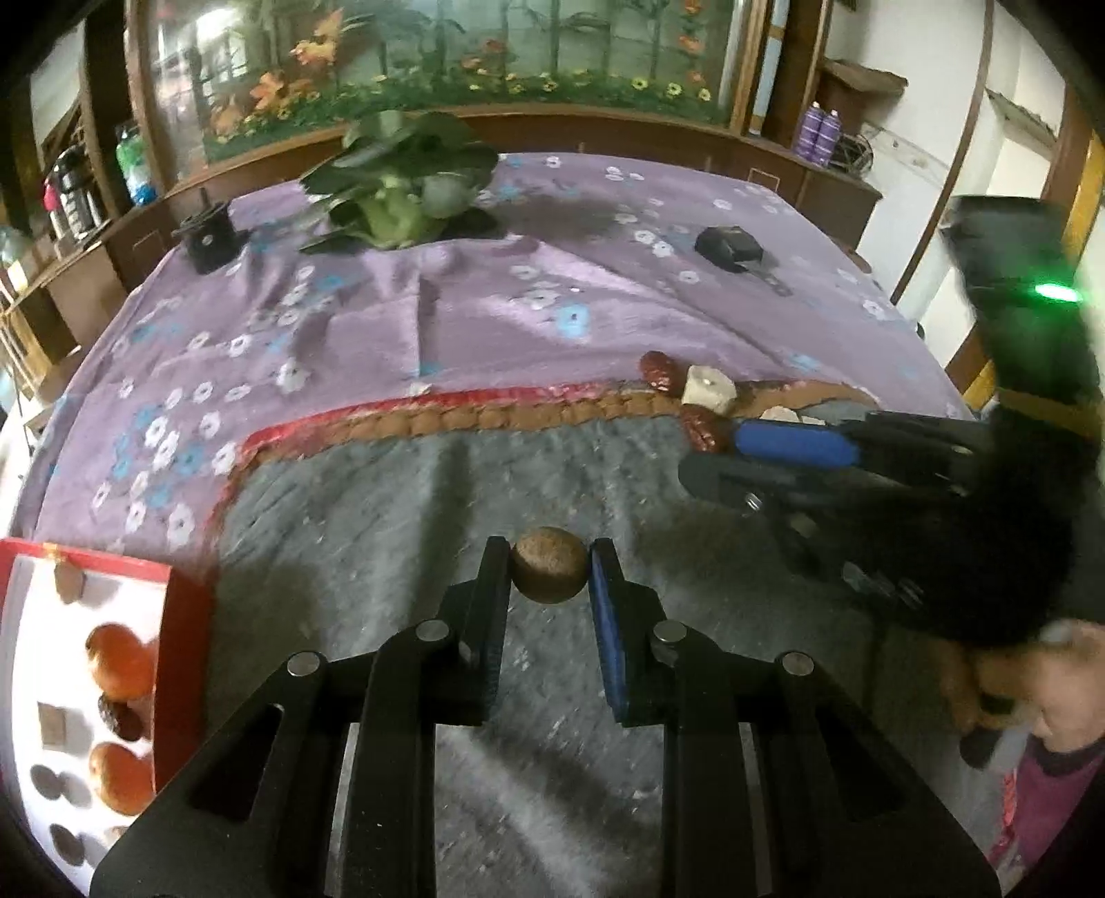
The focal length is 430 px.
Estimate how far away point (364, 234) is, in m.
0.291
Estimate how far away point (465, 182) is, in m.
0.246
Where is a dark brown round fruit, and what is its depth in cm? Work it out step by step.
Location: (550, 556)
Endpoints: (549, 527), (549, 603)
Apparent size = 603 - 527 = 76 px
Real size ≈ 2.1 cm
Distance from the camera = focal length · real size / apparent size = 430 · 2.1 / 76 = 11.9 cm
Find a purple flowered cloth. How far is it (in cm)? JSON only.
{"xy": [596, 275], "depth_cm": 26.7}
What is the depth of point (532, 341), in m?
0.238
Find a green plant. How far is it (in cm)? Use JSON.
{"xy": [405, 179], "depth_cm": 25.4}
